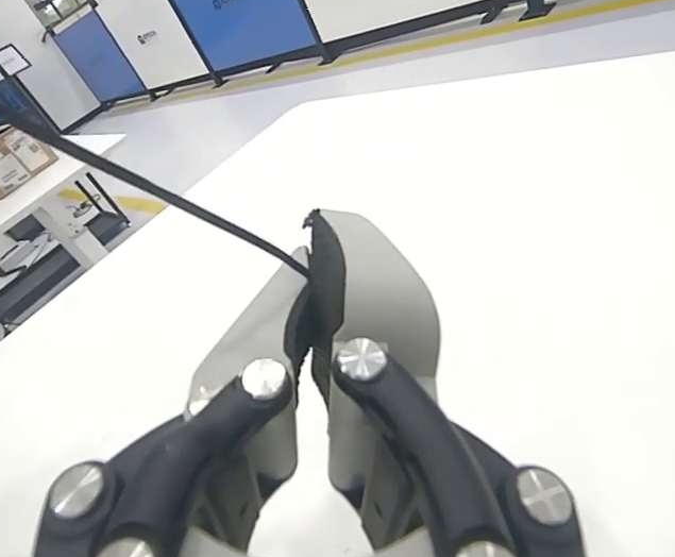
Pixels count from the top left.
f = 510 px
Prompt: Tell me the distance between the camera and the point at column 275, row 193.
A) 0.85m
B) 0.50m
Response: B

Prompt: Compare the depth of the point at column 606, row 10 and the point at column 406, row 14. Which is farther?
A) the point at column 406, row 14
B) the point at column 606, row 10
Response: A

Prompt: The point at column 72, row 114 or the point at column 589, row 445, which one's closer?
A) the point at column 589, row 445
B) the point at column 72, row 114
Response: A

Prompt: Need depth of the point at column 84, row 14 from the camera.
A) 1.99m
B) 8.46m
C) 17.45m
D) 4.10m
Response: D

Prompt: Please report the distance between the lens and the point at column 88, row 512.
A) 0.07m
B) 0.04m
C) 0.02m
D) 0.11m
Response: A

